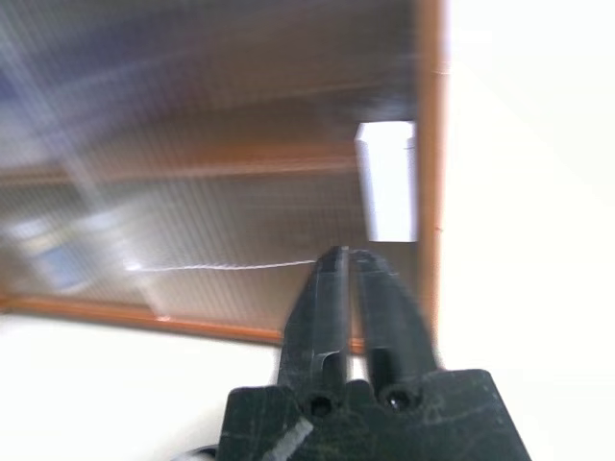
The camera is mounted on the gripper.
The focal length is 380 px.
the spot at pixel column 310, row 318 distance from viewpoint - 8.3 cm
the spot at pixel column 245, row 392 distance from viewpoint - 6.4 cm
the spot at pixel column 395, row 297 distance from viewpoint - 8.8 cm
